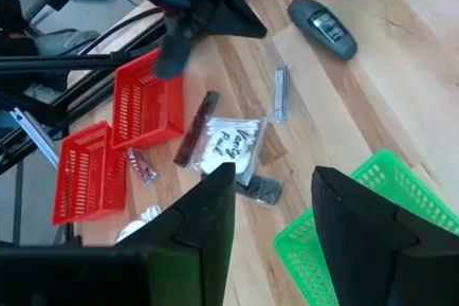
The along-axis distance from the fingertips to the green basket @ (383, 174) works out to twenty-two centimetres.
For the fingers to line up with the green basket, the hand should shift fourteen centimetres to the right.
